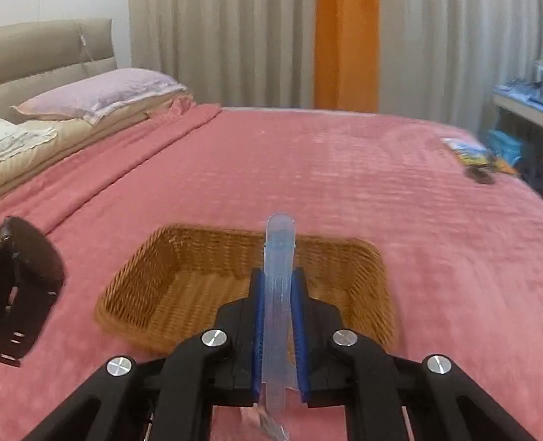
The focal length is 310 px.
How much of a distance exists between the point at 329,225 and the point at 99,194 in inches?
20.18

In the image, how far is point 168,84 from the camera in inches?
51.42

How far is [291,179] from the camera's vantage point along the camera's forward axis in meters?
0.674

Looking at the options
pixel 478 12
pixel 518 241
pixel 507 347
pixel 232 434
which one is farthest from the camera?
pixel 478 12

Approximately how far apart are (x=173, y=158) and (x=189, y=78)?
147.2cm

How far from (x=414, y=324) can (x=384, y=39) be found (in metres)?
1.870

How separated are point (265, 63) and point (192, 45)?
0.558 m

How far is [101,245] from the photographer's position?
1.520ft

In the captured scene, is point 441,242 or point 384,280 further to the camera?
point 441,242

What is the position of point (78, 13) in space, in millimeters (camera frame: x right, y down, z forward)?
(-1210, -1253, 1284)

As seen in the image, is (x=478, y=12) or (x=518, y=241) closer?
(x=518, y=241)

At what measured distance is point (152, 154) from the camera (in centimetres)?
84.7

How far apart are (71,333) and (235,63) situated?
1947 mm

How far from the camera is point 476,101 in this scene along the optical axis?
5.238 ft

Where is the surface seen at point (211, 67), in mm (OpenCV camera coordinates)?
(-418, -1046, 1895)

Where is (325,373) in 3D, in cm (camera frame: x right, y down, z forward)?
(1.4, 3.9, 7.1)

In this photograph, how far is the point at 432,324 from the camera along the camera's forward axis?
12.25 inches

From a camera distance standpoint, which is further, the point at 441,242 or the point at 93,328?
the point at 441,242

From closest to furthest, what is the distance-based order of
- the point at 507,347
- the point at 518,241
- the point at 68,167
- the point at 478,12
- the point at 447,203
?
the point at 507,347 → the point at 518,241 → the point at 447,203 → the point at 68,167 → the point at 478,12

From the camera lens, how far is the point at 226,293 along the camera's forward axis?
36.9 centimetres

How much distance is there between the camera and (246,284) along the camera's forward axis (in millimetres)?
381

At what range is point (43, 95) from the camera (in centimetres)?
87.2

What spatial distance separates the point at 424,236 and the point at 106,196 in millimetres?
652
